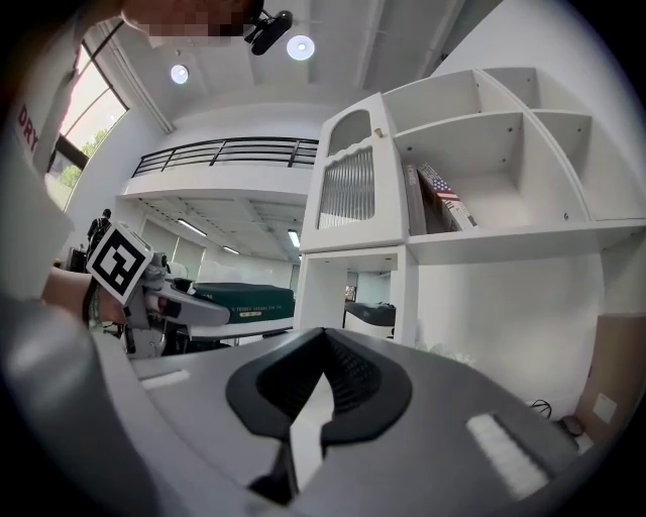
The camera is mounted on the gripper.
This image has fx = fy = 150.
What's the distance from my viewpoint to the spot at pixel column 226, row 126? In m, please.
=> 2.365 metres
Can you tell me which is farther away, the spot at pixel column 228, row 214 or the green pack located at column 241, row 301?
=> The spot at pixel column 228, row 214
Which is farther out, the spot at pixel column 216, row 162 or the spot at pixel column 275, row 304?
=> The spot at pixel column 216, row 162
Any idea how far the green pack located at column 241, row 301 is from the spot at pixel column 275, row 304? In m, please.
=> 0.054 metres
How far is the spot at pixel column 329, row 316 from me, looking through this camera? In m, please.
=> 0.501 metres
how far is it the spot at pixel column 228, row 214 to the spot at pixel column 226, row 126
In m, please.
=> 1.987 metres
